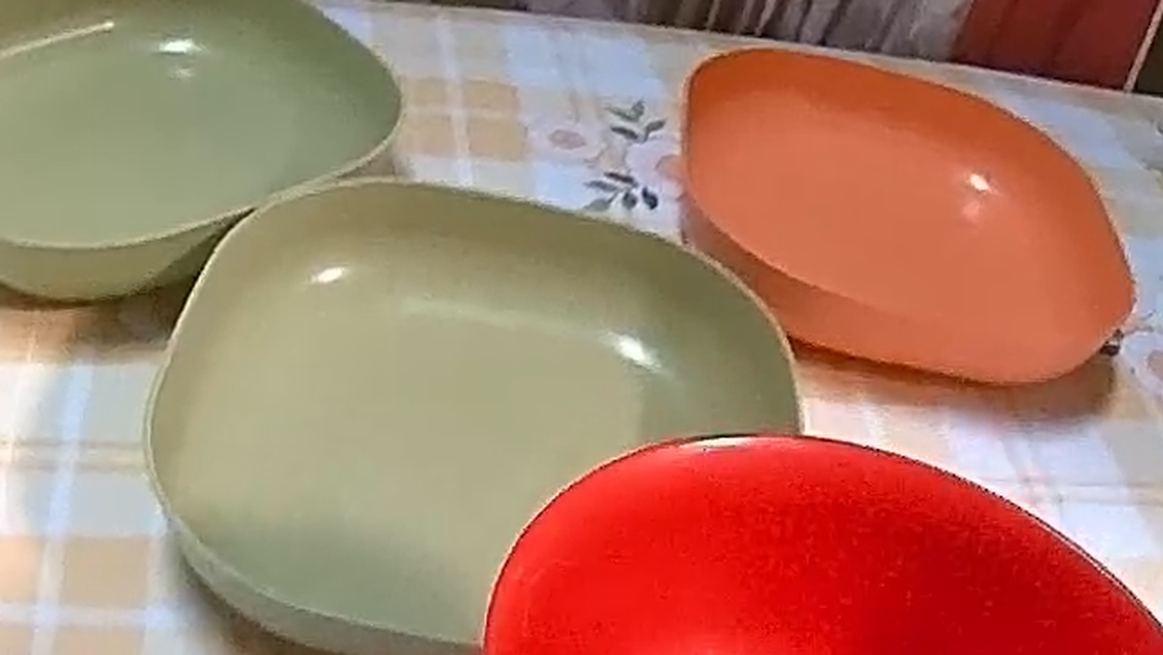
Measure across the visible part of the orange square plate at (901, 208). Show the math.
Physical size ~ 13.6 cm
Edges: (680, 165), (1132, 282)
Size in pixels = sqrt((1132 - 680)**2 + (282 - 165)**2) = 467 px
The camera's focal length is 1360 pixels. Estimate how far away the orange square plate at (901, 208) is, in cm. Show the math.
Distance from the camera = focal length * physical size / size in pixels = 1360 * 13.6 / 467 = 39.6 cm
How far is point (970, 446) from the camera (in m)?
0.35
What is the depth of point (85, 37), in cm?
37.0
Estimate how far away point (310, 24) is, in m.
0.37
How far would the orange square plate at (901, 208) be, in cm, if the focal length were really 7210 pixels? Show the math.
Distance from the camera = focal length * physical size / size in pixels = 7210 * 13.6 / 467 = 210.0 cm
